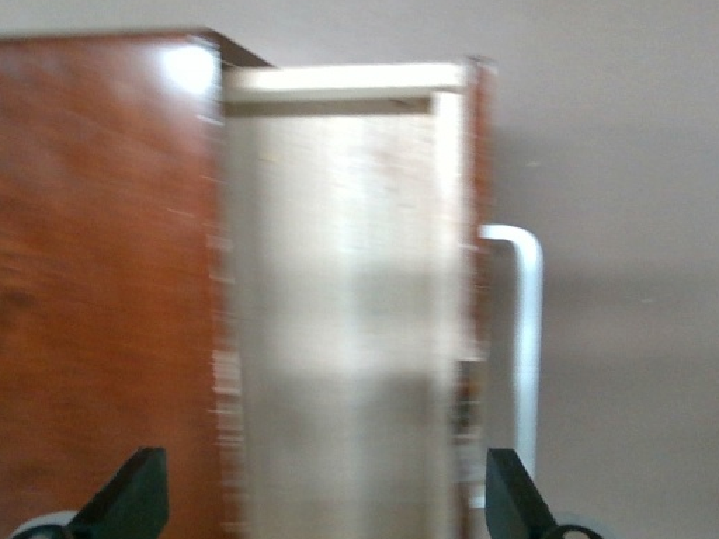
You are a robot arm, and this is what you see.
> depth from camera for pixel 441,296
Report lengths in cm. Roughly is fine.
Approx. 28 cm.
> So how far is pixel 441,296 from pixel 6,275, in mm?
Approx. 210 mm.
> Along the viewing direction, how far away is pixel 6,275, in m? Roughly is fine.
Approx. 0.25 m.
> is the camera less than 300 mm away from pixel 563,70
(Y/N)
N.
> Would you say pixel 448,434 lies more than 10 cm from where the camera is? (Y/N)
Y.
